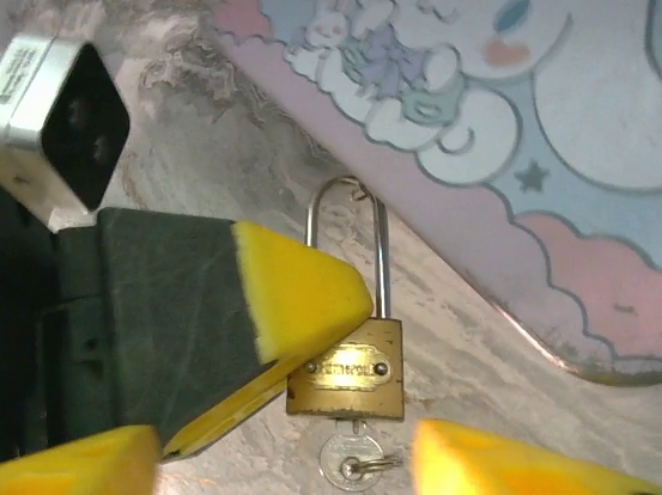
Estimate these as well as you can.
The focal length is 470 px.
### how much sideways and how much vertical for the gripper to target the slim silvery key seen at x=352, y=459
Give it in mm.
26 mm to the right and 68 mm down.

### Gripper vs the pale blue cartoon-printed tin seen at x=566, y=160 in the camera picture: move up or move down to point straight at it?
Up, in the camera frame.

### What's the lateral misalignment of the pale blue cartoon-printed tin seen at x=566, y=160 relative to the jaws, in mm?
Should be 52 mm to the right.

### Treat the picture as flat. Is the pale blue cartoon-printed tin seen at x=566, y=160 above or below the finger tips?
In the picture, the pale blue cartoon-printed tin seen at x=566, y=160 is above the finger tips.

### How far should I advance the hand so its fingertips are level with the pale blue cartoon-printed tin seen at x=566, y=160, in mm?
17 mm more.

